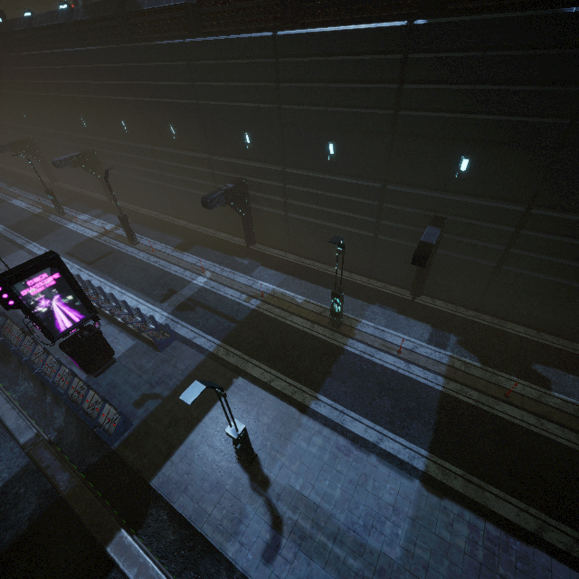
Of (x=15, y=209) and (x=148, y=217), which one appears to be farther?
(x=15, y=209)

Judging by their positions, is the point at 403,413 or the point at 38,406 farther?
the point at 38,406

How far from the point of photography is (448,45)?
33.8ft

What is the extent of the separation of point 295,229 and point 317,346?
8561 millimetres

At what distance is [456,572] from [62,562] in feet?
40.6

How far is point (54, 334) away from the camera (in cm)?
1171

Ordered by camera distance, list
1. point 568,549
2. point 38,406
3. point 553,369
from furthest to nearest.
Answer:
1. point 38,406
2. point 553,369
3. point 568,549

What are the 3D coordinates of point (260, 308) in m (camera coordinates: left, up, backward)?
(1.70, -1.07, -16.73)

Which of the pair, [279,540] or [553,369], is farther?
[553,369]

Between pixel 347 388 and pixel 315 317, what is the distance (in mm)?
4414

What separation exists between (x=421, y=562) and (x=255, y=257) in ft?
56.3

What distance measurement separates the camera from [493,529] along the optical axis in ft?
29.1

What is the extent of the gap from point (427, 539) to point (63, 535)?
1223 cm

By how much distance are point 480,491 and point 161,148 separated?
26474mm

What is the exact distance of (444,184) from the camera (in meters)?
13.1

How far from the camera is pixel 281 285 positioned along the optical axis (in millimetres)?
18188

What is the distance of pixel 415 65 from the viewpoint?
11.1 metres

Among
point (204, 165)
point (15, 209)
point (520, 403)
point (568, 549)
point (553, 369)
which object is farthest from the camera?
point (15, 209)

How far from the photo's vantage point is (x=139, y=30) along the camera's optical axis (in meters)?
17.3

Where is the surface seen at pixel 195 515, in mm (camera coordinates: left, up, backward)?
(3075, -7413, -9508)

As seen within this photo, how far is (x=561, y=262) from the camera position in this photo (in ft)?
40.1

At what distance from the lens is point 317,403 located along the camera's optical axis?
40.1ft

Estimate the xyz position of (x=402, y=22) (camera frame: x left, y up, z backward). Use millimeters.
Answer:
(-4140, 9826, -10641)
